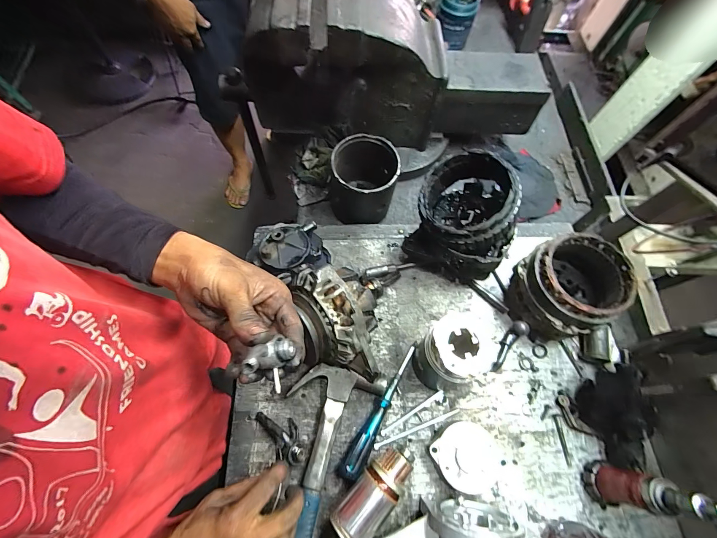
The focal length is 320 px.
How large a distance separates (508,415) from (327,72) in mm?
613

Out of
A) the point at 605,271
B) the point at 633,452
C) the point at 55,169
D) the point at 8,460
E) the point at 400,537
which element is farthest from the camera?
the point at 605,271

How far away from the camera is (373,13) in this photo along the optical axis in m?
0.421

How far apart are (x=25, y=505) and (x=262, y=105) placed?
23.08 inches

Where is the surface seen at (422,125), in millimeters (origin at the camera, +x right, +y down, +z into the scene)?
(116, -259, 572)

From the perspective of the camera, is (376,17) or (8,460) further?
(376,17)

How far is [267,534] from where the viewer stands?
0.314 metres

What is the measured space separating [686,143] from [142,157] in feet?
6.503

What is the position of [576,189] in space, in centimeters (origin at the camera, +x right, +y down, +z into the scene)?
(44.5, -16.1, 64.8)

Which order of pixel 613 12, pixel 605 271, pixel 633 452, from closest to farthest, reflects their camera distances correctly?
pixel 633 452 → pixel 605 271 → pixel 613 12

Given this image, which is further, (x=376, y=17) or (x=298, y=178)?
(x=298, y=178)

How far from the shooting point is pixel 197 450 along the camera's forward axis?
35.5 cm

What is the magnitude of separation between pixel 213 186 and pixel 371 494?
1.621 m

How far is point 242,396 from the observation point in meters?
0.450

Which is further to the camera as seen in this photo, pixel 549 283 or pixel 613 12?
pixel 613 12

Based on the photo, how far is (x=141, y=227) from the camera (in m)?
0.309

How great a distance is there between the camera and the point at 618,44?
1925 millimetres

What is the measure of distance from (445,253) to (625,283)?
233mm

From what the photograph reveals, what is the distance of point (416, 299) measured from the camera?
1.689 ft

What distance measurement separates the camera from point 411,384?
46.4 centimetres

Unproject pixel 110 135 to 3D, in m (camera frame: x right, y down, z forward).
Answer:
(-1.295, -0.700, 1.661)

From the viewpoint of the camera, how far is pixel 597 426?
1.461 ft

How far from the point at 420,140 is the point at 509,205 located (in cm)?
27.9
